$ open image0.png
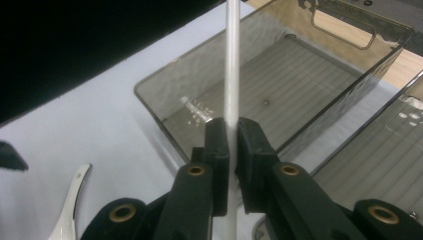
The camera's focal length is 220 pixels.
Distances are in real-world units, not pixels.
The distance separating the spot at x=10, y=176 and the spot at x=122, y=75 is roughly 0.204 m.
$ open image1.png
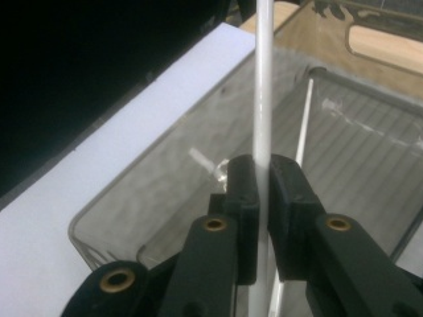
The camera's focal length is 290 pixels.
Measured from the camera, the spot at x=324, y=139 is 0.244 m away.
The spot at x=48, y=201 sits 0.309 m from the camera.
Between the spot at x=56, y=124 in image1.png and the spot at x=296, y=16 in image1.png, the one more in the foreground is the spot at x=296, y=16 in image1.png.
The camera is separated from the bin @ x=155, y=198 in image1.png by 0.229 m.
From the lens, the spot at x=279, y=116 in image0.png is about 0.273 m away.
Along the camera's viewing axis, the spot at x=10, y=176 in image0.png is 0.286 m out.
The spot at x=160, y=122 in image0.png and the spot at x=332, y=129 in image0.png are 0.198 m apart.
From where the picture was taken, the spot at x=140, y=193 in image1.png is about 0.216 m away.
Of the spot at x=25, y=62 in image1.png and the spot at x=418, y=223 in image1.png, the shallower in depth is the spot at x=418, y=223 in image1.png.
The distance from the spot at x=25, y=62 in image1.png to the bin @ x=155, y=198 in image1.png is 0.995 m.
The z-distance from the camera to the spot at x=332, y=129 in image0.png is 0.255 m.
